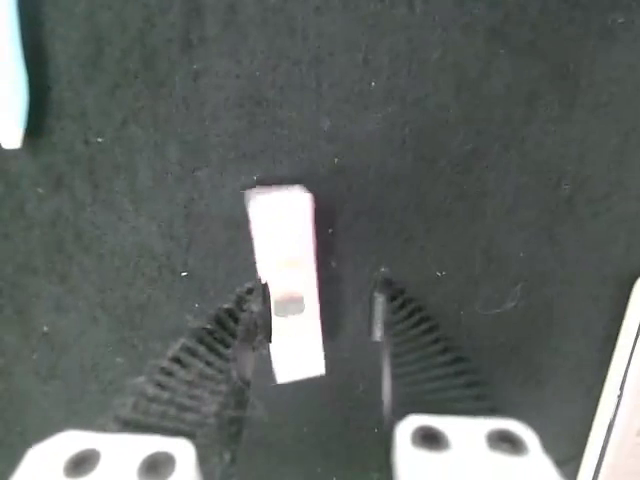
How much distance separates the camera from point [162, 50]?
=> 131 millimeters
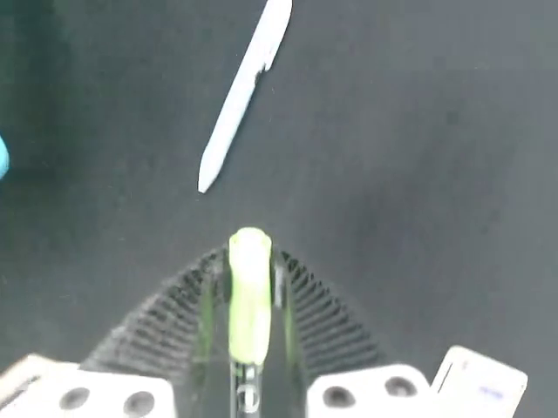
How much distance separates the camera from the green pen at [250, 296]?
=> 125 millimeters
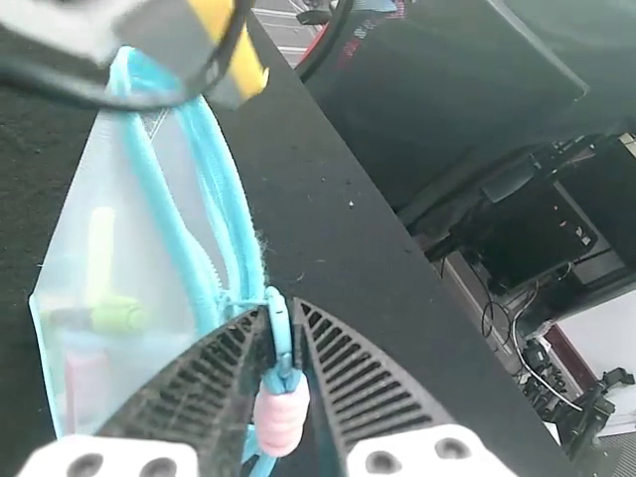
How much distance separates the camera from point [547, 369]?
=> 1450 millimeters
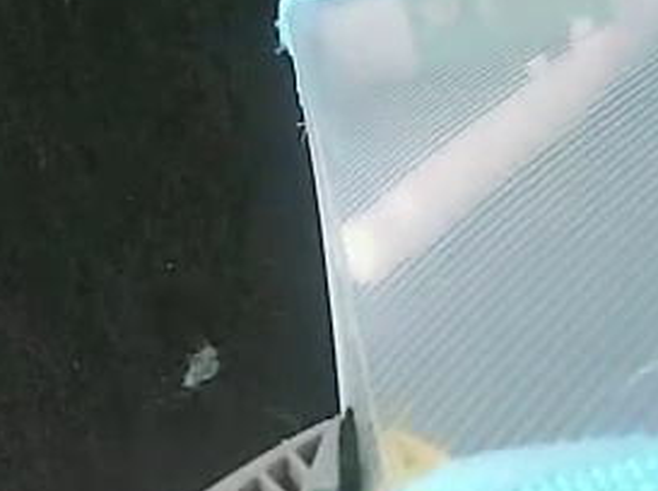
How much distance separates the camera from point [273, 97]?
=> 291 millimeters
